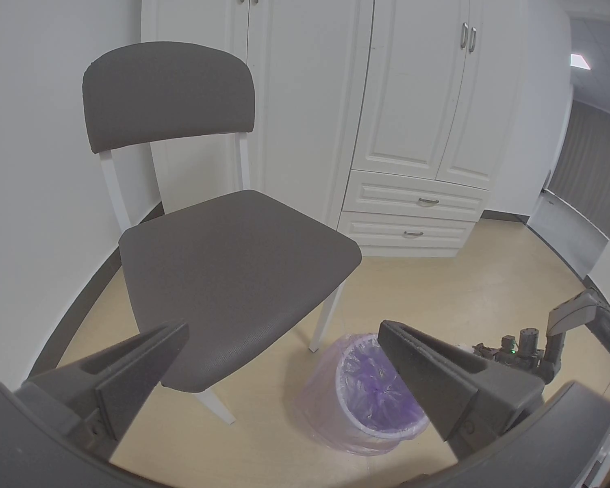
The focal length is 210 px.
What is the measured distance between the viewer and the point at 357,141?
0.71 m

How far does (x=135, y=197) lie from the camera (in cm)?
82.5

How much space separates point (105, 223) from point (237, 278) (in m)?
0.82

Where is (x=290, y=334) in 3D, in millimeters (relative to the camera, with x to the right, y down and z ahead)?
(-44, 313, 707)

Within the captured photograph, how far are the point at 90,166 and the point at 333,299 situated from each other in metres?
0.96

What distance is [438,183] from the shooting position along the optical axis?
2.719ft

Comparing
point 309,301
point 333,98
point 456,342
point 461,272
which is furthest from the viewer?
point 461,272

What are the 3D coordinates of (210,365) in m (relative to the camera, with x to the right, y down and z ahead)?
(-0.101, 0.138, 0.204)

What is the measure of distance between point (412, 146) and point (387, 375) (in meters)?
0.78

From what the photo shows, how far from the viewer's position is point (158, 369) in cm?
6.6

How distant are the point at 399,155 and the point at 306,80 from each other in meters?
0.45

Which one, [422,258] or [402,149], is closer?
[402,149]

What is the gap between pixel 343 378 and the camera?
396 millimetres

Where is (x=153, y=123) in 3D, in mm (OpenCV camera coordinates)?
(-287, -227, 299)

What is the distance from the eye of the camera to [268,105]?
604 millimetres

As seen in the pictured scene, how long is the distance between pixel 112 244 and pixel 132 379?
3.371ft

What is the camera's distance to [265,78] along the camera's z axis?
54.7 centimetres

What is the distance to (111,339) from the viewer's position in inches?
20.57

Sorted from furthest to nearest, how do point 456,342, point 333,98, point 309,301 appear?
point 456,342 → point 333,98 → point 309,301

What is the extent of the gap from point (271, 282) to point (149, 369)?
0.823 ft

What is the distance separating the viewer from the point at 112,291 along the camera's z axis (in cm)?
66.5

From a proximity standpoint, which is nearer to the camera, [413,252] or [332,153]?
[332,153]
